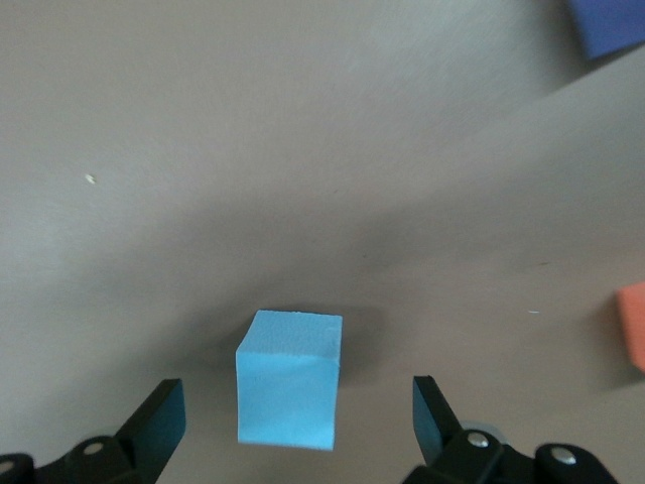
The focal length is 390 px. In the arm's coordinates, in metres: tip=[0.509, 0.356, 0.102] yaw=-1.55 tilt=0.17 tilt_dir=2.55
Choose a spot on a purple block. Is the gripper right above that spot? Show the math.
Purple block: pixel (609, 22)
Spot straight below the gripper: (322, 293)
Error right in the picture ≈ 0.149 m
Error up in the picture ≈ 0.155 m
Picture right, in the arm's axes = (cos(yaw), sin(yaw)) = (cos(-1.55), sin(-1.55)) = (0.021, -1.000)
Picture up, in the arm's axes = (-sin(yaw), cos(yaw)) = (1.000, 0.021)
Move = error right × picture right + error up × picture up = 0.149 × (0.021, -1.000) + 0.155 × (1.000, 0.021) = (0.158, -0.146) m
New position = tip + move = (0.509, 0.356) + (0.158, -0.146) = (0.667, 0.210) m
Distance to move = √(0.158² + (-0.146)²) = 0.215 m
Lined up (within 0.02 m)? 0.215 ≥ 0.02, so no
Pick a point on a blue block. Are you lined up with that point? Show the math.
Blue block: pixel (289, 379)
Spot straight below the gripper: (322, 293)
Error right in the picture ≈ -0.011 m
Error up in the picture ≈ -0.021 m
Picture right, in the arm's axes = (cos(yaw), sin(yaw)) = (cos(-1.55), sin(-1.55)) = (0.021, -1.000)
Picture up, in the arm's axes = (-sin(yaw), cos(yaw)) = (1.000, 0.021)
Move = error right × picture right + error up × picture up = -0.011 × (0.021, -1.000) + (-0.021) × (1.000, 0.021) = (-0.021, 0.011) m
New position = tip + move = (0.509, 0.356) + (-0.021, 0.011) = (0.488, 0.367) m
Distance to move = √((-0.021)² + 0.011²) = 0.024 m
Lined up (within 0.02 m)? 0.024 ≥ 0.02, so no
